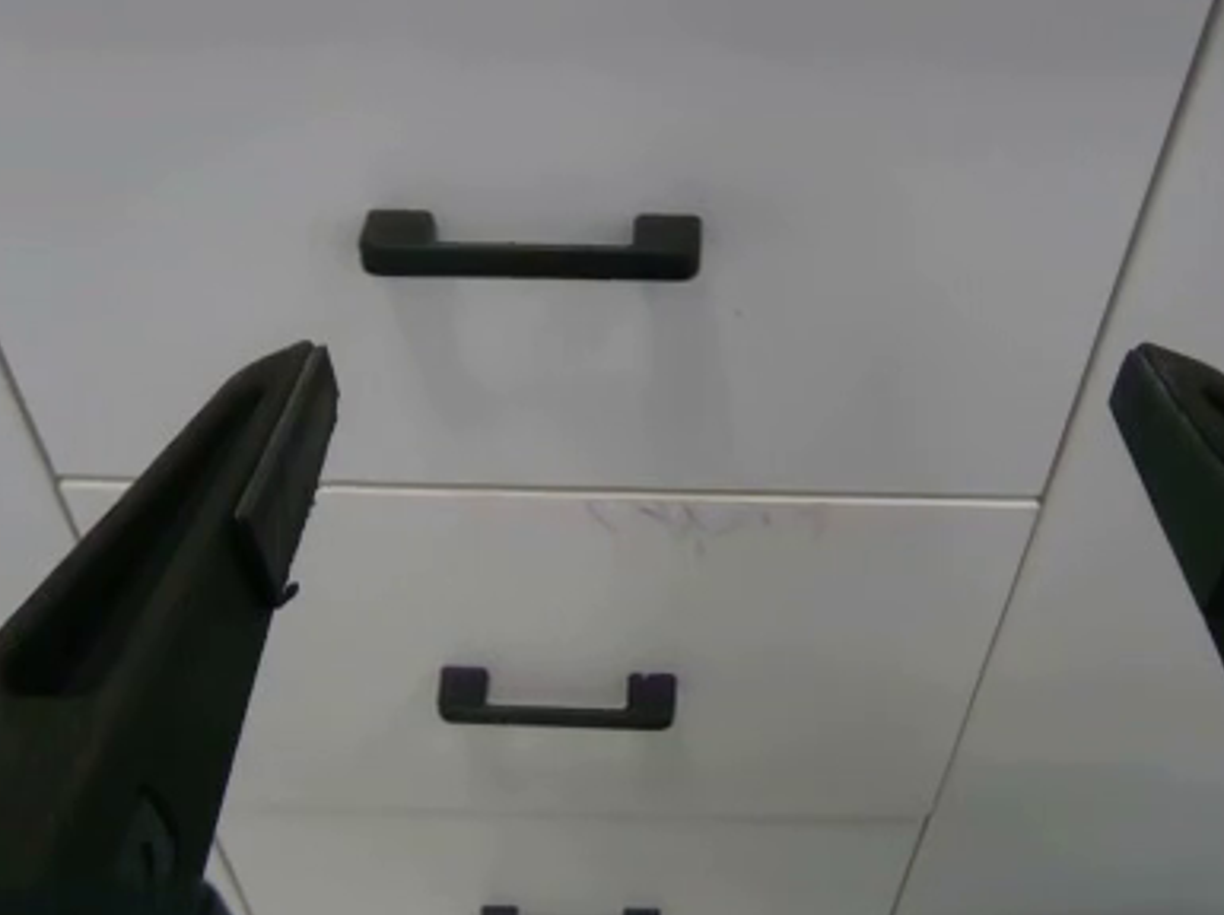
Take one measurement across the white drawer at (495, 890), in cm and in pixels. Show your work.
Actual size ≈ 35.5 cm
Opposite edges: (242, 886), (890, 898)
Size in pixels = √((890 − 242)² + (898 − 886)²) = 648 px
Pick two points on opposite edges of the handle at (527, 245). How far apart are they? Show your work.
Actual size ≈ 9.8 cm
Opposite edges: (360, 243), (697, 248)
Size in pixels = √((697 − 360)² + (248 − 243)²) = 337 px
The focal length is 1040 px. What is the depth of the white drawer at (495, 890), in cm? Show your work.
Distance from the camera = focal length × actual size / size in pixels = 1040 × 35.5 / 648 = 57.0 cm
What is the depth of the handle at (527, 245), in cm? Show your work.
Distance from the camera = focal length × actual size / size in pixels = 1040 × 9.8 / 337 = 30.2 cm
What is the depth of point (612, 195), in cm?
30.9
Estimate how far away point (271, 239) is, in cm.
31.8
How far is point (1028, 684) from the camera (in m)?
0.452
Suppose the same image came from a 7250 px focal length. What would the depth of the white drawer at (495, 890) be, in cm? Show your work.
Distance from the camera = focal length × actual size / size in pixels = 7250 × 35.5 / 648 = 397.2 cm
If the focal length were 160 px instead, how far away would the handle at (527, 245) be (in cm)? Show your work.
Distance from the camera = focal length × actual size / size in pixels = 160 × 9.8 / 337 = 4.7 cm
